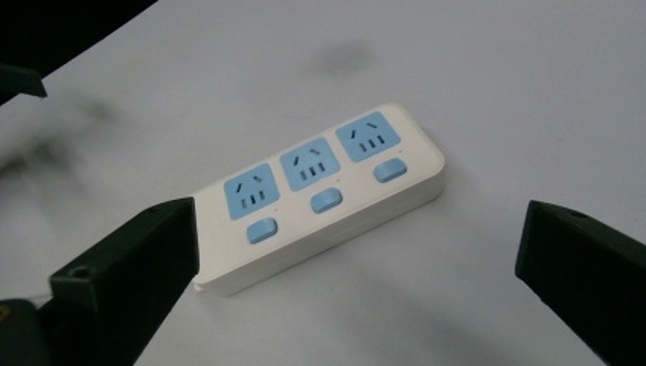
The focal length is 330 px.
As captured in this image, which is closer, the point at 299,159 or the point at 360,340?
the point at 360,340

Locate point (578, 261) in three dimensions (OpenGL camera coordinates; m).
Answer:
(0.054, -0.017, -0.070)

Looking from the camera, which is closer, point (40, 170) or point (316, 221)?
point (316, 221)

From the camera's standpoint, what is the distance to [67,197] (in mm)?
315

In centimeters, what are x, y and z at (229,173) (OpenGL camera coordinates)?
(-7.7, 0.8, -27.4)

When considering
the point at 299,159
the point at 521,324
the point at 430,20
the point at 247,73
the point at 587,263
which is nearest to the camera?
the point at 587,263

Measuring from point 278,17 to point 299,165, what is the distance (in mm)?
270

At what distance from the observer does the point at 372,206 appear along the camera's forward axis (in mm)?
191

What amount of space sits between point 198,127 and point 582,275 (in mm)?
314

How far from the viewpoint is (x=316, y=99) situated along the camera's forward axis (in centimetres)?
29.7

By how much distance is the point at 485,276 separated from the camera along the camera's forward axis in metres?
0.177

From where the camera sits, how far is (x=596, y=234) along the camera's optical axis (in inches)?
2.67

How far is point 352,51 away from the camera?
323mm

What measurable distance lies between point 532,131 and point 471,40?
11.2cm

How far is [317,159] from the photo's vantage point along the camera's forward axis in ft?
0.714

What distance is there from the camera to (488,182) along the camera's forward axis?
208 millimetres

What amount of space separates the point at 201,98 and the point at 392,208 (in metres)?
0.248
